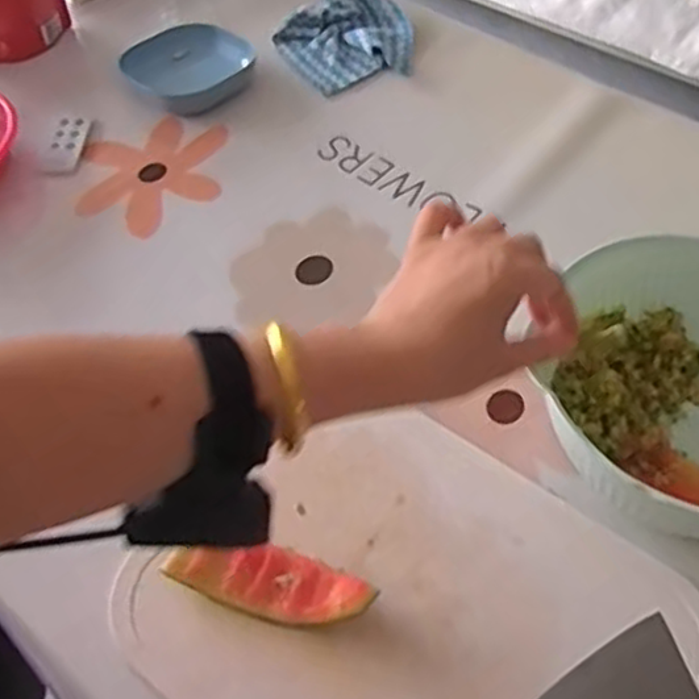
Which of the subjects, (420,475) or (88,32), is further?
(88,32)

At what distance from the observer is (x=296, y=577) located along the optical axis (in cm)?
56.8

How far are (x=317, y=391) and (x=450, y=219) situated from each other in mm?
141

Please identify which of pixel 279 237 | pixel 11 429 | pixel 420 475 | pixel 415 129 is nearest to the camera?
pixel 11 429

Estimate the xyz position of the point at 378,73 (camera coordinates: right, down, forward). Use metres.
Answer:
(0.033, -0.317, 0.935)

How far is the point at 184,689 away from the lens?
0.546 m

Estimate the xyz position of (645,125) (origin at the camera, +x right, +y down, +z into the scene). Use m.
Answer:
(0.319, -0.241, 0.875)

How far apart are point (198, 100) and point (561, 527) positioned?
58.9cm

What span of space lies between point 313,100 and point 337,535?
502 mm

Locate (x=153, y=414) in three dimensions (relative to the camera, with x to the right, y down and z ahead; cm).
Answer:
(-8.2, 2.6, 36.5)

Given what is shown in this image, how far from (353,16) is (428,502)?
2.089ft

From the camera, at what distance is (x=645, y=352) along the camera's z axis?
2.183 feet

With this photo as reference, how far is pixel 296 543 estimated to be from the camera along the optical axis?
60.6 cm

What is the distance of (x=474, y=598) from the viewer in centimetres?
57.2

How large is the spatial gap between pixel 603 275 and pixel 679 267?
0.200 ft

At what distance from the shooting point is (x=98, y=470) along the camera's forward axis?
36.3cm

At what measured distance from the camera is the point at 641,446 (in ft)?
1.979

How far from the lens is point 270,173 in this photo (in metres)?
0.847

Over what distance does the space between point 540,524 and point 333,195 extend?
0.387m

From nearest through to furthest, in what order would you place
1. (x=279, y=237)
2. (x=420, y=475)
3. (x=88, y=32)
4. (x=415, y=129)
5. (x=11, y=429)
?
(x=11, y=429) → (x=420, y=475) → (x=279, y=237) → (x=415, y=129) → (x=88, y=32)

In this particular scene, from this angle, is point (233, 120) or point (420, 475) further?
point (233, 120)

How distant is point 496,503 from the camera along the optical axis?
60.8 centimetres

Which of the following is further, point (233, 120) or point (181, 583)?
point (233, 120)
